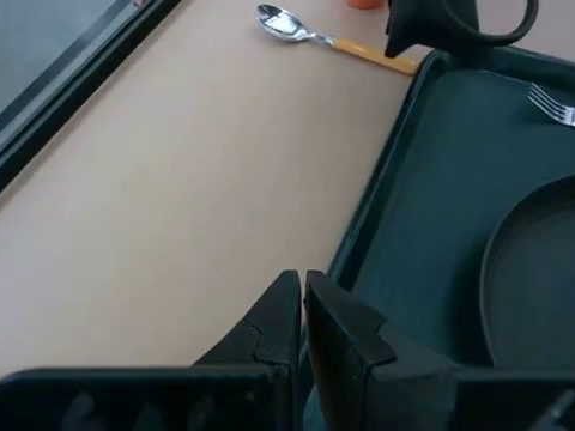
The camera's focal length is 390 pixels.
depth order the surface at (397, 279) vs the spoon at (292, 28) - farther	spoon at (292, 28)
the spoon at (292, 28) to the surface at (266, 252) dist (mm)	268
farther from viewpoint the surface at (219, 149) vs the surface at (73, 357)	surface at (219, 149)
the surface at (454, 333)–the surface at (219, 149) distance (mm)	250
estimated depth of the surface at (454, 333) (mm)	283
